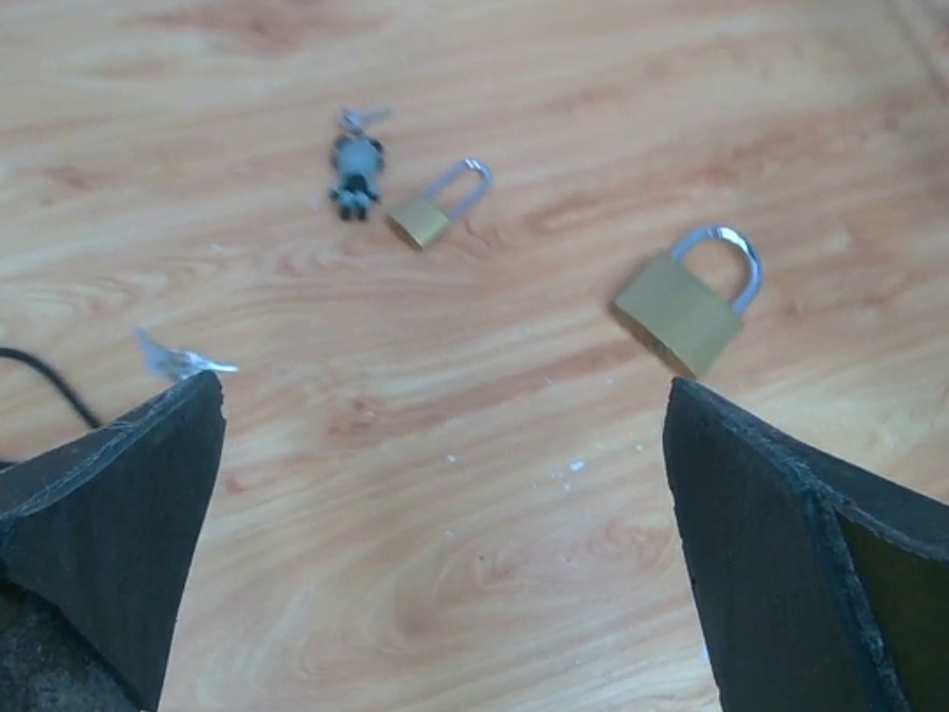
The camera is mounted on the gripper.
**fingertips—the brass padlock at [670, 308] distance? I need it in mm. No need to be exact.**
334 mm.

